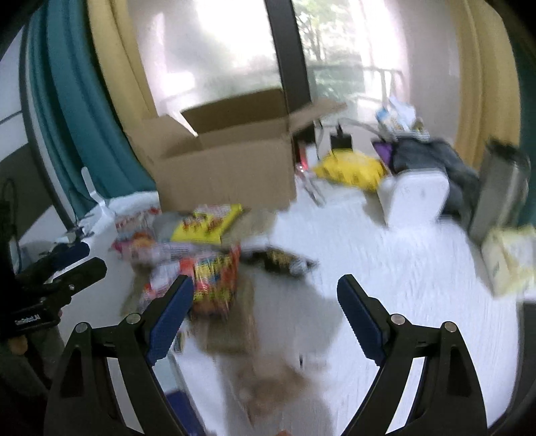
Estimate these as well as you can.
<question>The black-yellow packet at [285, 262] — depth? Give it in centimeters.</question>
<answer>The black-yellow packet at [285, 262] sits about 24.5 cm away.</answer>
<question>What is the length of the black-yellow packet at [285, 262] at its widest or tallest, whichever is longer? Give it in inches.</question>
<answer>It's 3.4 in long.</answer>
